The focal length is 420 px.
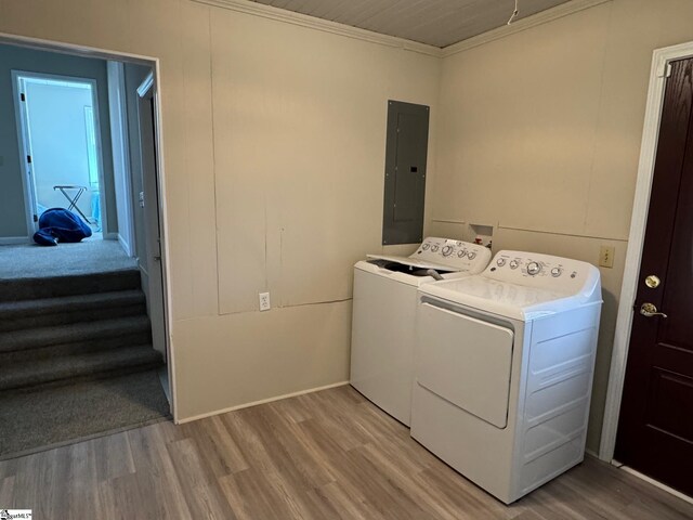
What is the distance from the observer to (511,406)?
1838mm

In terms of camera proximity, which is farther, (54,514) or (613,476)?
(613,476)

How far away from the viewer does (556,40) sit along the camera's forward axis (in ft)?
7.64

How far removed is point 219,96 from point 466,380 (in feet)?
6.63

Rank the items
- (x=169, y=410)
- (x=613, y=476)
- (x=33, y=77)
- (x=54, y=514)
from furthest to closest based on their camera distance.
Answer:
(x=33, y=77) → (x=169, y=410) → (x=613, y=476) → (x=54, y=514)

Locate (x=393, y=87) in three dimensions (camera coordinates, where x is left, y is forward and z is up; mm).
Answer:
(-332, 2936, 1216)

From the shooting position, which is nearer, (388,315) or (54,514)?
(54,514)

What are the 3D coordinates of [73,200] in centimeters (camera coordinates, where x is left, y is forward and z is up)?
(481, 734, 104)

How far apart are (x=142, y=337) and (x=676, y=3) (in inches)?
154

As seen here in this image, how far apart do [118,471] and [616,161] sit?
116 inches

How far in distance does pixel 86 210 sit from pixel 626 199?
8.41 m

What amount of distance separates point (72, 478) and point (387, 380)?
1.75 metres

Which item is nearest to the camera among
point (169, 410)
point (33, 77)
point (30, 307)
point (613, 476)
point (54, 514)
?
point (54, 514)

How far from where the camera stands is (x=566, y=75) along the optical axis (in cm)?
230

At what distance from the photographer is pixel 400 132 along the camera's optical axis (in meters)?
3.02

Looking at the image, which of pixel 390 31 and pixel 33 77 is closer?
pixel 390 31

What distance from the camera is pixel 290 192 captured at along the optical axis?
2.67m

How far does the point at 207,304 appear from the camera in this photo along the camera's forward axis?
250 centimetres

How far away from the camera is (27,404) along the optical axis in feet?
8.80

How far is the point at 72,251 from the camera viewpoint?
4680mm

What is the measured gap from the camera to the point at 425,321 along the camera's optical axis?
2236mm

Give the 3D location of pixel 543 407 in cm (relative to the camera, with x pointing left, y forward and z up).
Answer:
(-92, 195, -69)

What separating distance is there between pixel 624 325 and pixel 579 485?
83 cm
